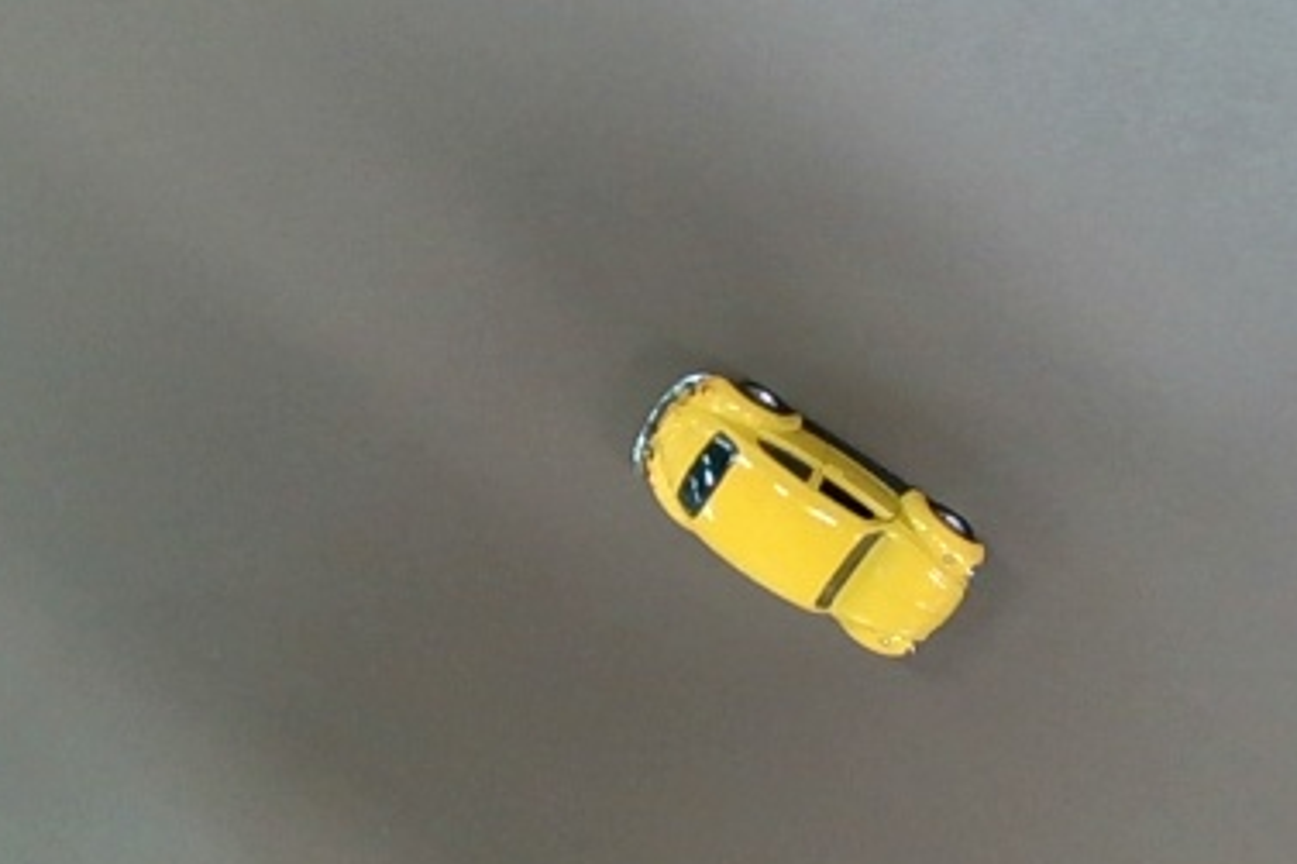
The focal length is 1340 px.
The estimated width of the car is 0.049 m.
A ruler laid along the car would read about 0.109 m.
